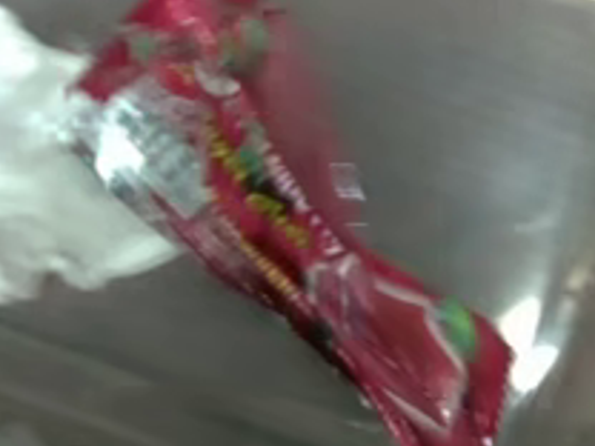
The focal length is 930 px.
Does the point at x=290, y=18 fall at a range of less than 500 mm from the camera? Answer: yes
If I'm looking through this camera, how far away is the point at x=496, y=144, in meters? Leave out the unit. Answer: 0.249
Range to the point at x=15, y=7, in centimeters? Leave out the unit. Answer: 26.8
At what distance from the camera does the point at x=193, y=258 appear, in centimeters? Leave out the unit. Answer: 25.5
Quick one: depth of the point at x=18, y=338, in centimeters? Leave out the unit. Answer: 26.2
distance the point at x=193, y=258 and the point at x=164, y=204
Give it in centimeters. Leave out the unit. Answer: 3.1
